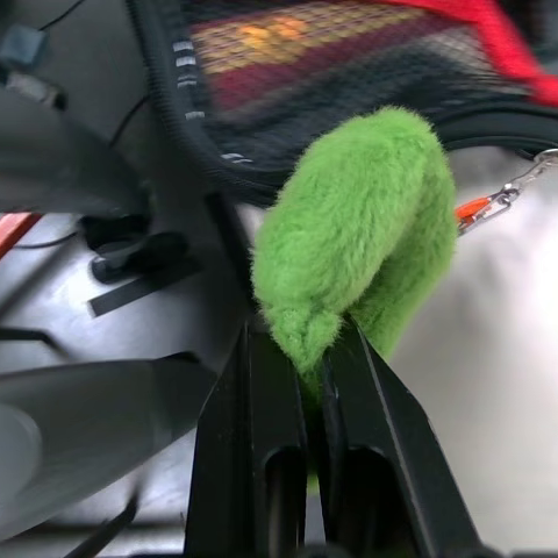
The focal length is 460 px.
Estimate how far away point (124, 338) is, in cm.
91.5
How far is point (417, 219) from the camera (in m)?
0.09
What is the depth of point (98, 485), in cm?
30.3
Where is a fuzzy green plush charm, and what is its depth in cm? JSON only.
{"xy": [356, 238], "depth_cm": 7.3}
